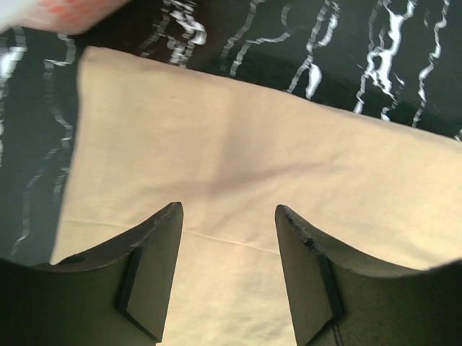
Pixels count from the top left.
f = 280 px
How far is the tan cloth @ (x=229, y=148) in front of your fingers, counting only the gripper's forward direction?
=> 83 millimeters.
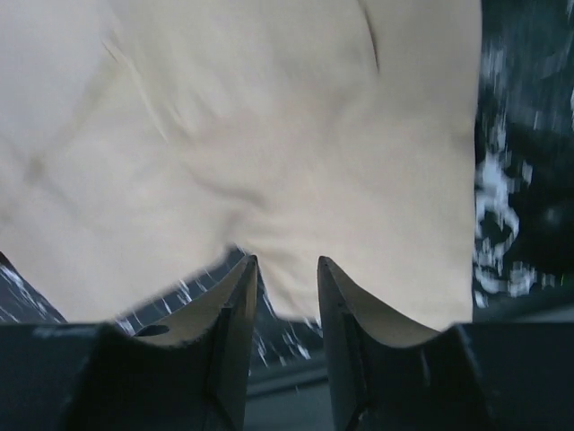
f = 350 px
How far is the tan cloth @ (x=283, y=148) in front of your fingers, counting only the gripper's forward direction?
=> 129 millimeters.
